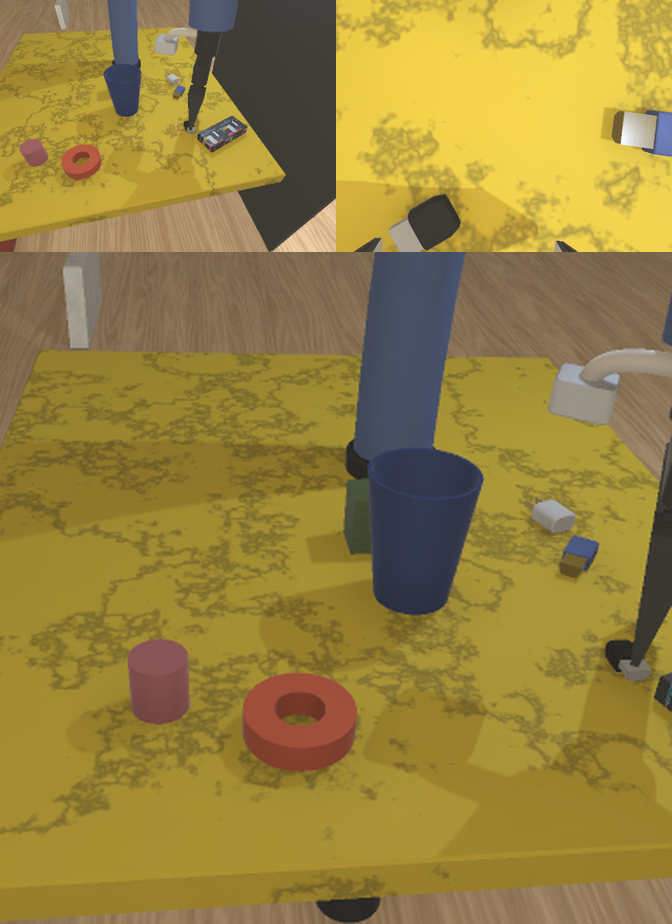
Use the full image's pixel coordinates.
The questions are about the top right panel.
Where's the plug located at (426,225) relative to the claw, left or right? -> left
